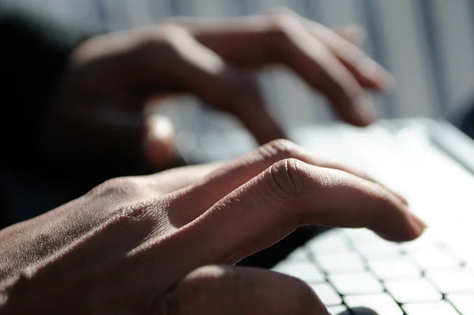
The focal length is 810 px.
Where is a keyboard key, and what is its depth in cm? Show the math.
Location: (413, 290)
Opposite edges: (385, 287), (440, 294)
Apparent size = √((440 − 385)² + (294 − 287)²) = 55 px
Physical size ≈ 1.5 cm
Distance from the camera = focal length × physical size ÷ apparent size = 810 × 1.5 ÷ 55 = 22.1 cm
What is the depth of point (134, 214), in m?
0.23
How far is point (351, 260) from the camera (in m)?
0.25
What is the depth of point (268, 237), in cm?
21.7
